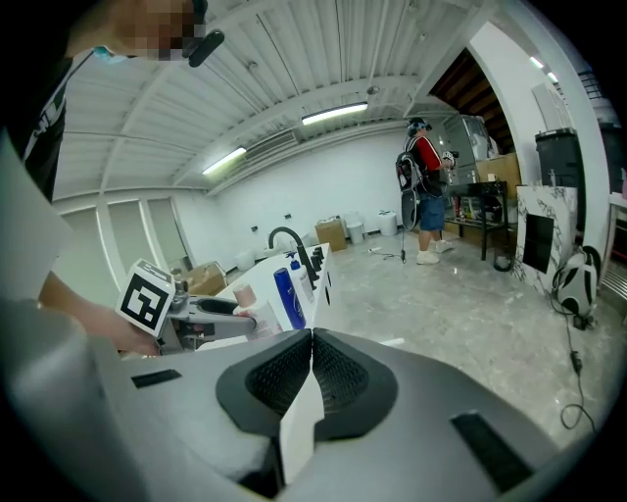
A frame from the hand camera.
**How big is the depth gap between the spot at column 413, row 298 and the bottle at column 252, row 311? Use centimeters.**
By about 92 centimetres.

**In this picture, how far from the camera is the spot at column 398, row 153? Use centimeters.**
310 centimetres or so.

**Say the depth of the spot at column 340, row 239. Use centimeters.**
Its depth is about 317 centimetres.

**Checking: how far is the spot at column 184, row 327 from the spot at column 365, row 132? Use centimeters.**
I'd say 437 centimetres.

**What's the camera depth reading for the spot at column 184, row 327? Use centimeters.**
I'd say 14 centimetres.

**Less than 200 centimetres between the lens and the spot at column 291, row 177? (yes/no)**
no

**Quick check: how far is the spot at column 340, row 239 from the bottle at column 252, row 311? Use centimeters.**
approx 306 centimetres

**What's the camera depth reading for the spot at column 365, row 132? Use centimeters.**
It's 296 centimetres away.

